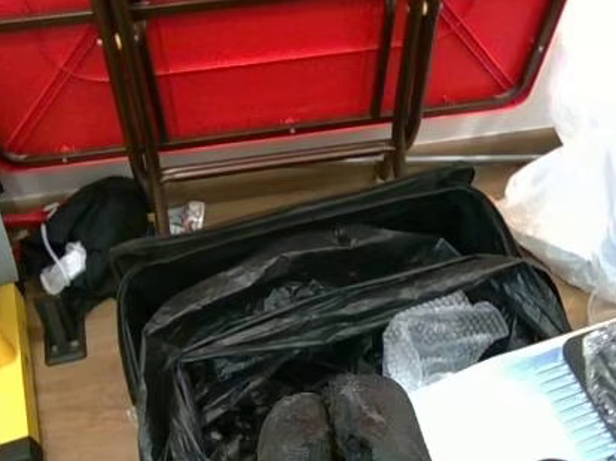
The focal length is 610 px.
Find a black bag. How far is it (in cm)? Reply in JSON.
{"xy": [240, 316], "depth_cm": 68.9}
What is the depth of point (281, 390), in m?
0.761
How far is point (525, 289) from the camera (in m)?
0.708
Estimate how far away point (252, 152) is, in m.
0.999
